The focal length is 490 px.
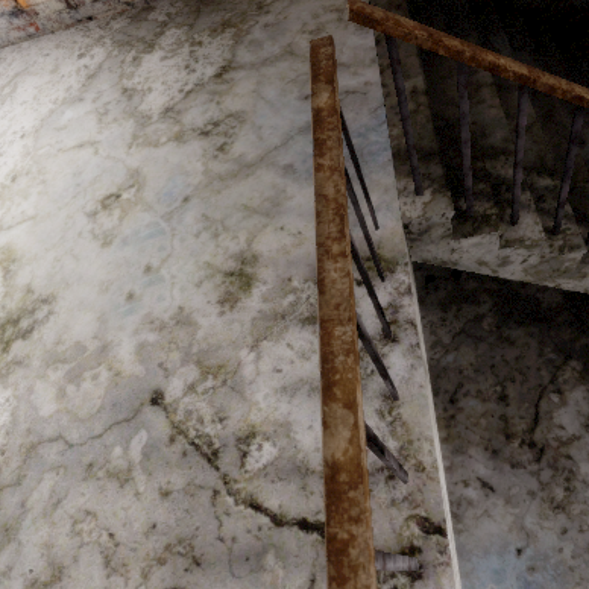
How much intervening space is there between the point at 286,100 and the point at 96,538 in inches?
84.8

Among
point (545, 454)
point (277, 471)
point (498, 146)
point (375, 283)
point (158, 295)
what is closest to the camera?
point (277, 471)

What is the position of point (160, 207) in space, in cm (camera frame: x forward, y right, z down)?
(253, -65, -43)

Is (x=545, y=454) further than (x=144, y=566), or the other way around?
(x=545, y=454)

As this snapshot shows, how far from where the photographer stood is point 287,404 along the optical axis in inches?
69.5

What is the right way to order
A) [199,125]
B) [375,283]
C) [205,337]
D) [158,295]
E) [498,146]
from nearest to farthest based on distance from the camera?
1. [375,283]
2. [205,337]
3. [158,295]
4. [498,146]
5. [199,125]

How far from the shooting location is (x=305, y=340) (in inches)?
73.5

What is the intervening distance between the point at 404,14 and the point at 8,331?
2606 millimetres

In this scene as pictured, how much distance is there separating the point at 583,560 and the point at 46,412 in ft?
14.2

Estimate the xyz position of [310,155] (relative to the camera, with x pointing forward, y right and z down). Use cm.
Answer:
(236, 9, -67)

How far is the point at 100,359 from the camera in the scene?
2.17 meters

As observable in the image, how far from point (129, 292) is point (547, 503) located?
13.4 feet

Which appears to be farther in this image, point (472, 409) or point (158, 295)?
point (472, 409)

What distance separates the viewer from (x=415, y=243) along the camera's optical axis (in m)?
2.11

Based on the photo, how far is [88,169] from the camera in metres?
2.89

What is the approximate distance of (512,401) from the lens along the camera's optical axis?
4.73 metres

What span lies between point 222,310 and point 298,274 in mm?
350

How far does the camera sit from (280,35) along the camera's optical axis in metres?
2.96

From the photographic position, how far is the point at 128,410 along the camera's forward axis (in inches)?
78.5

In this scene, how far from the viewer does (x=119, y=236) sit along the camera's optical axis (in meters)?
2.53

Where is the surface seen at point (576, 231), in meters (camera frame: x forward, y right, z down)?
(2.21, 1.38, -0.31)

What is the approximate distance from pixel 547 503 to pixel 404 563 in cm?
389

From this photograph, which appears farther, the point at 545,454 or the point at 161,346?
the point at 545,454
